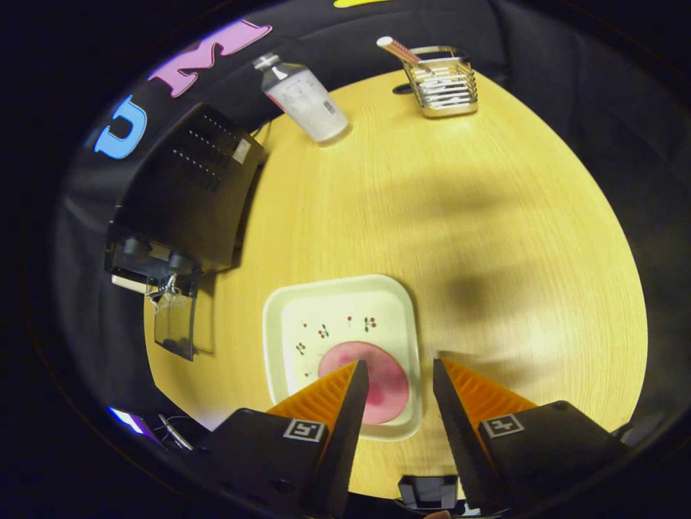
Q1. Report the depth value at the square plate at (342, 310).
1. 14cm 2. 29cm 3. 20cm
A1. 3. 20cm

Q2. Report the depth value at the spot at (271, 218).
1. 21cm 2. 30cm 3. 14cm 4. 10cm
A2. 2. 30cm

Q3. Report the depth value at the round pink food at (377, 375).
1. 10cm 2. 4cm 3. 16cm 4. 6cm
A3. 3. 16cm

